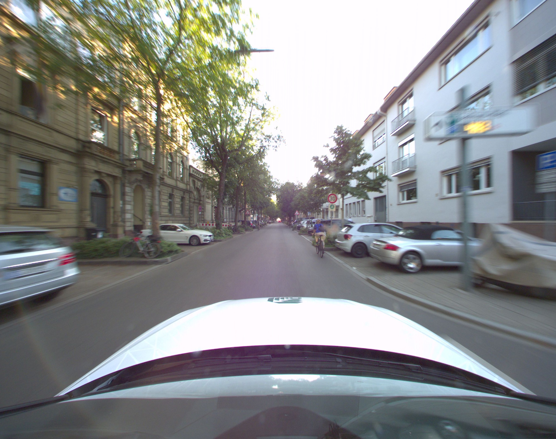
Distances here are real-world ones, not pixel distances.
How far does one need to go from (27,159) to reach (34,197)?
67.6 inches

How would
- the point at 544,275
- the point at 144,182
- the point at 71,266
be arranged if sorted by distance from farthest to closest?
1. the point at 144,182
2. the point at 71,266
3. the point at 544,275

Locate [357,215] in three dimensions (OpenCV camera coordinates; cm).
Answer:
(883, -27, 2424)

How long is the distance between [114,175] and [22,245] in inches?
481

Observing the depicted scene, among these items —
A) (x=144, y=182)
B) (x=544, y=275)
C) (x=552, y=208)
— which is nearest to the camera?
(x=544, y=275)

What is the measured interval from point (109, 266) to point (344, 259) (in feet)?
28.2

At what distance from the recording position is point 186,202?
78.7 feet

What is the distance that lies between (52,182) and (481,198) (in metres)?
19.9

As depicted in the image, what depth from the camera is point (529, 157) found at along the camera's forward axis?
8185 millimetres

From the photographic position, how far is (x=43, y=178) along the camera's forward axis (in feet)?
33.0

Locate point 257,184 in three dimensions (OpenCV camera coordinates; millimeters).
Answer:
(-2778, -3822, 23835)

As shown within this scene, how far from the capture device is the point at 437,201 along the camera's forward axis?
11.8 m

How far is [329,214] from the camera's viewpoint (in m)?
37.4

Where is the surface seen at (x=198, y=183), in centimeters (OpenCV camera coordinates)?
(-1087, -450, 2695)

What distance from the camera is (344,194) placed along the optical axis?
10.0 metres

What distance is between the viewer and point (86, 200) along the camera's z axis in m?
11.4

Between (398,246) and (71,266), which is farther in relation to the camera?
(398,246)

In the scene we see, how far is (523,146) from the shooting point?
25.3 feet

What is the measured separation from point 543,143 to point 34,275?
14224 millimetres

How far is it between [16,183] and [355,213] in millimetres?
25362

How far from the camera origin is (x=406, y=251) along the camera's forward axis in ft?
20.7

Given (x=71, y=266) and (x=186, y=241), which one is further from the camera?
(x=186, y=241)

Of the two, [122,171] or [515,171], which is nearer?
[515,171]
